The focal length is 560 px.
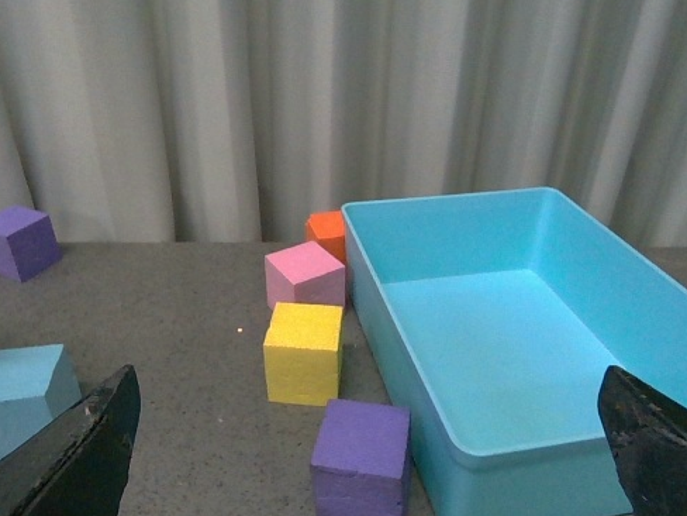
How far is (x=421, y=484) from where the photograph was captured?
405 millimetres

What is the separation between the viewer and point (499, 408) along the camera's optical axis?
472 millimetres

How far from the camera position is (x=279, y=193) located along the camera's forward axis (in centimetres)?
73.2

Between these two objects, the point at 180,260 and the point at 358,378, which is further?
the point at 180,260

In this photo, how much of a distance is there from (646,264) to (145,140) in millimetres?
530

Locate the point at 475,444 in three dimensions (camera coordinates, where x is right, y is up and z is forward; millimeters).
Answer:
(101, -144, 437)

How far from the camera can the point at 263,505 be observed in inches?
15.26

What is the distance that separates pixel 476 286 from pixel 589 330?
0.122m

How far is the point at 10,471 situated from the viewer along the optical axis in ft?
0.227

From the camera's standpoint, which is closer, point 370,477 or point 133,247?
point 370,477

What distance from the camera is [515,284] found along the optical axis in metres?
0.636

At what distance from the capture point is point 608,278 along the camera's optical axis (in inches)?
20.81

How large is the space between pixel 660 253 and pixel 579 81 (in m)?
0.236

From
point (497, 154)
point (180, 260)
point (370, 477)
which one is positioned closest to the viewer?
point (370, 477)

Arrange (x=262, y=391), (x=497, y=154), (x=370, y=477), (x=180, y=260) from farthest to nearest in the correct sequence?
(x=497, y=154), (x=180, y=260), (x=262, y=391), (x=370, y=477)

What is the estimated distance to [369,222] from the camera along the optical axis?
0.591 meters

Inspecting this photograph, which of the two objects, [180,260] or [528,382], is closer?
[528,382]

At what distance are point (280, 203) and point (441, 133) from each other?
0.736ft

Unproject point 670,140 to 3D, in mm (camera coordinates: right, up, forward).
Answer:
(399, 144, 702)

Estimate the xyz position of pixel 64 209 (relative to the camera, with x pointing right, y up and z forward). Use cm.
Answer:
(-35.9, 6.2, 69.7)

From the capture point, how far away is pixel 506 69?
673 millimetres

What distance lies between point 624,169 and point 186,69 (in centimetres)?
53.0

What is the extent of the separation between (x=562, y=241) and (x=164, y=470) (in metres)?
0.446
